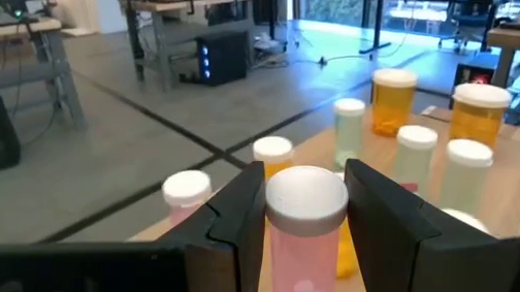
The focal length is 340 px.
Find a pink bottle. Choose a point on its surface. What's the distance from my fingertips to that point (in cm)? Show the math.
Where the fingertips would meet: at (302, 177), depth ≈ 11.0 cm
Pink bottle: at (303, 229), depth ≈ 9.8 cm
Ahead = object depth − fingertip depth = 9.8 − 11.0 = -1.2 cm
Right of the fingertips ≈ -0.1 cm
Down from the fingertips ≈ 1.3 cm
Total distance = √(ahead² + right² + down²) = √((-1.2)² + (-0.1)² + 1.3²) = 1.8 cm
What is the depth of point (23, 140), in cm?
240.2
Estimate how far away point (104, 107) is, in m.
2.91
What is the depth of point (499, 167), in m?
0.31
